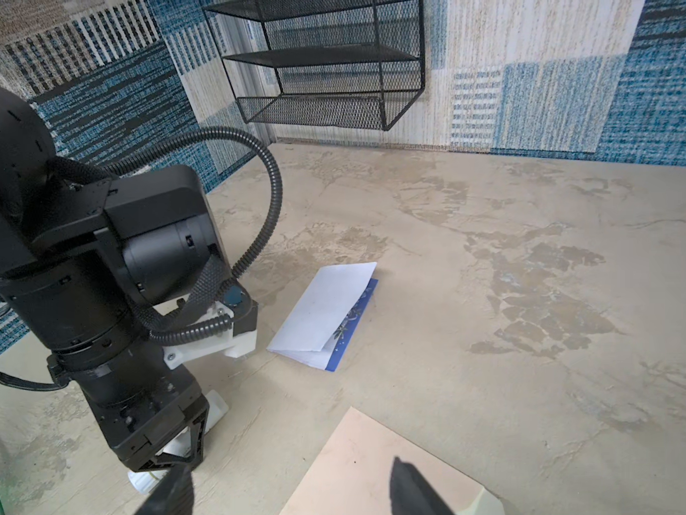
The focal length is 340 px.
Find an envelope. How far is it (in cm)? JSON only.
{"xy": [313, 338], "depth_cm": 33.6}
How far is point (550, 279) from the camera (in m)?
0.338
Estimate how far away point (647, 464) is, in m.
0.222
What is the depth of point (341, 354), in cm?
34.5
